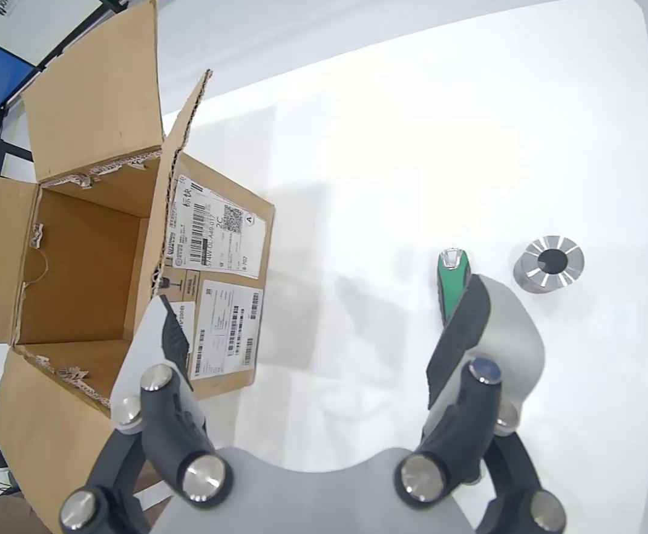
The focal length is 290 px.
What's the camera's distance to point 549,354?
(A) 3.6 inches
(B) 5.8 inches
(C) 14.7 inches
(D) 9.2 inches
D
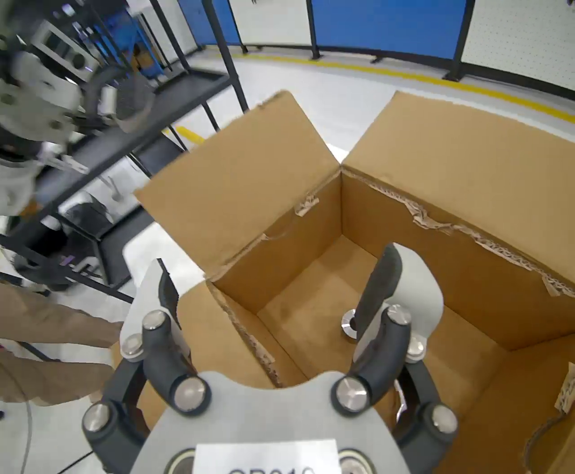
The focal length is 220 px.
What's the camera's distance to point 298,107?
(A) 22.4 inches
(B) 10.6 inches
B
